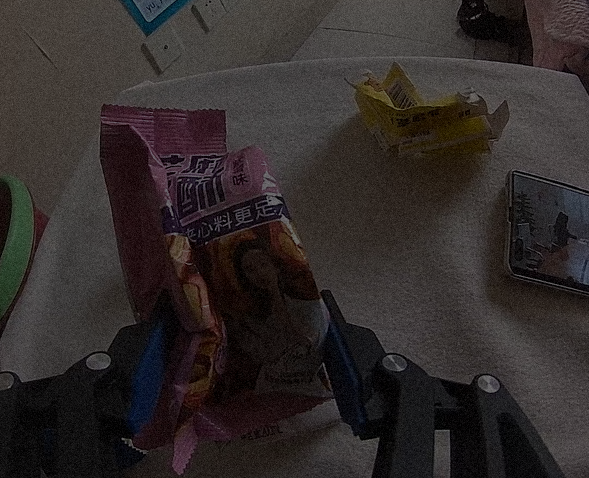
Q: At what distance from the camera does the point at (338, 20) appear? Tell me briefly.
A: I'd estimate 1081 millimetres.
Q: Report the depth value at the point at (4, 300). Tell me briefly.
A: The camera is 238 millimetres from the point at (4, 300).
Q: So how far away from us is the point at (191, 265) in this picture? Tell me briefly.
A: 95 millimetres.
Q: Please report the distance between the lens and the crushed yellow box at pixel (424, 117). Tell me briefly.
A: 189 millimetres or so.
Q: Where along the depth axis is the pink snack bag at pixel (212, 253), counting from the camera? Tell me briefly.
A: The pink snack bag at pixel (212, 253) sits about 101 millimetres away.
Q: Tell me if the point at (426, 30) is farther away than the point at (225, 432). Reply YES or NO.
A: YES
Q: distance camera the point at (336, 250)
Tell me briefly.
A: About 207 millimetres.
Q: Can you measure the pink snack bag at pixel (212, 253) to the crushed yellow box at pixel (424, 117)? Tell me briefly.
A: roughly 160 millimetres
